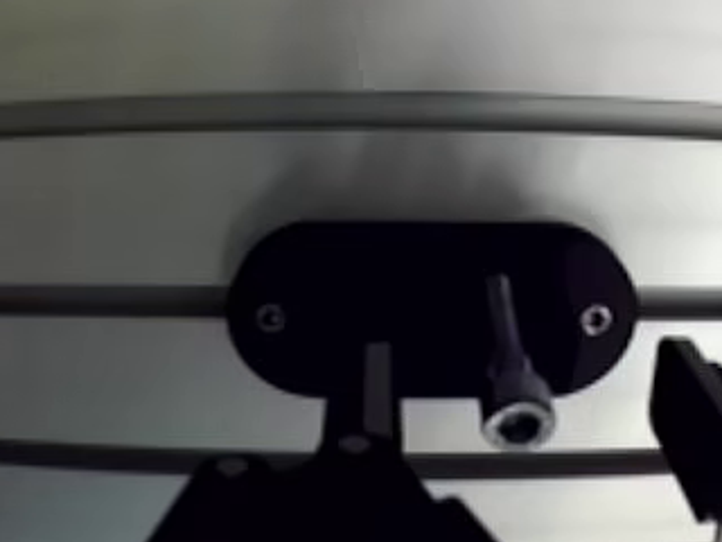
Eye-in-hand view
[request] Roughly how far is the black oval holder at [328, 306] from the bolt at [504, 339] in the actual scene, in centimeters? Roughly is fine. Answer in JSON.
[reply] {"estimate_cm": 5}
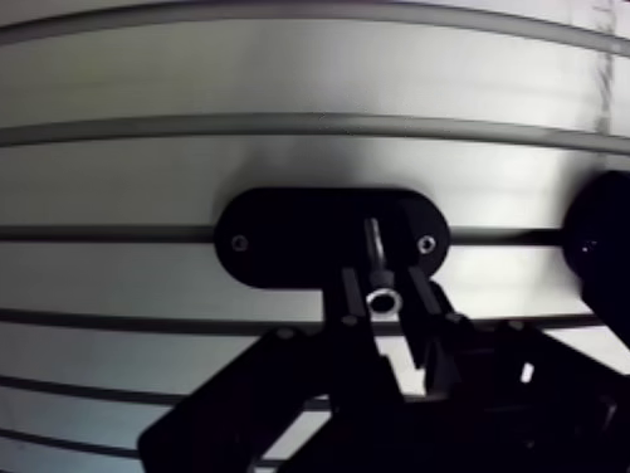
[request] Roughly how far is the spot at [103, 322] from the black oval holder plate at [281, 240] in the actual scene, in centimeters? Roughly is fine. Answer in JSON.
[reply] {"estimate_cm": 11}
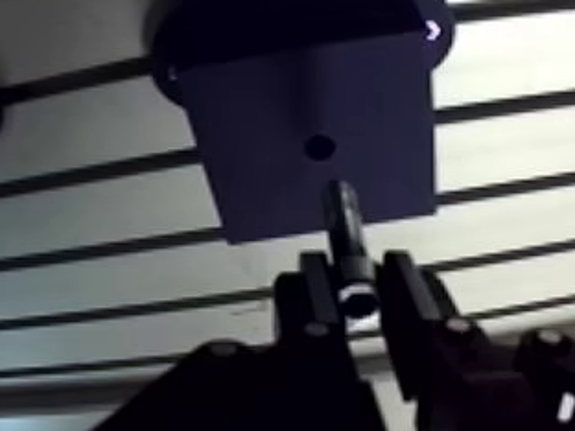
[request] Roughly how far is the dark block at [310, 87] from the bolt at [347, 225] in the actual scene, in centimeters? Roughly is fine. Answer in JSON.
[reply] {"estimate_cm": 4}
